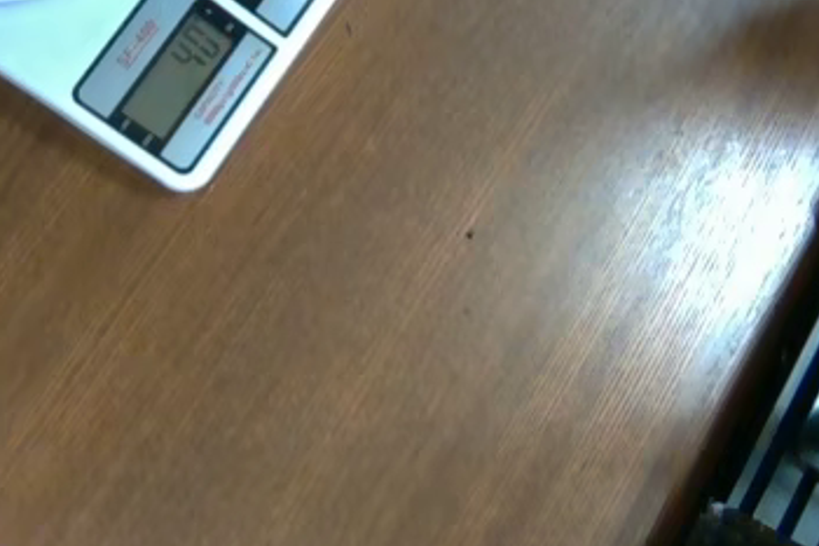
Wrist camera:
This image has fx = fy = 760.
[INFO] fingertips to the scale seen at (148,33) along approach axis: 24.9cm
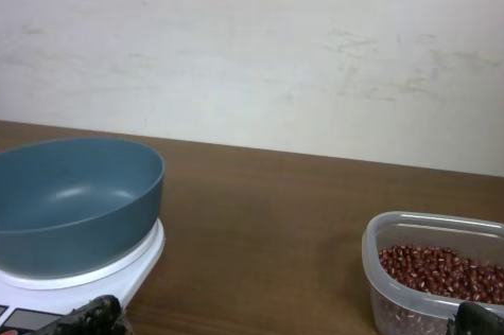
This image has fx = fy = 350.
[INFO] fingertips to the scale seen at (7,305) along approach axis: 13.4cm
